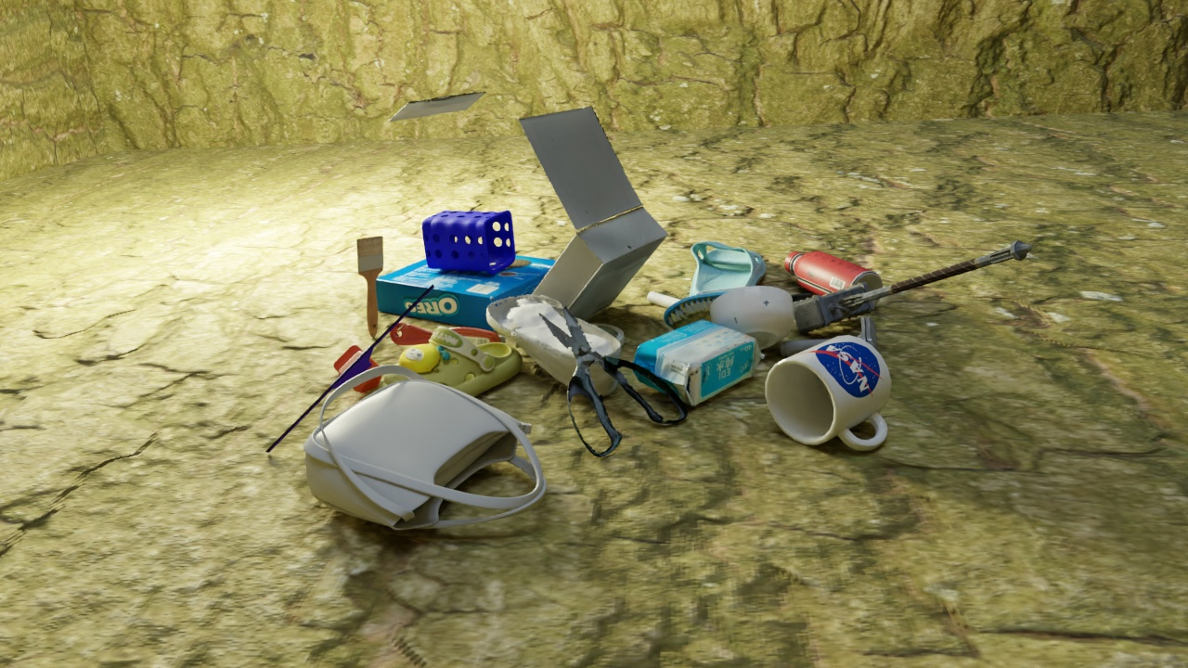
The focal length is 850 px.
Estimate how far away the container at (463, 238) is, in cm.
129.9
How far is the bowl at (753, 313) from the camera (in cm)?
107.5
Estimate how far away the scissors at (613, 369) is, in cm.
93.6
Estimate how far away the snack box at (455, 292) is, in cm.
132.5
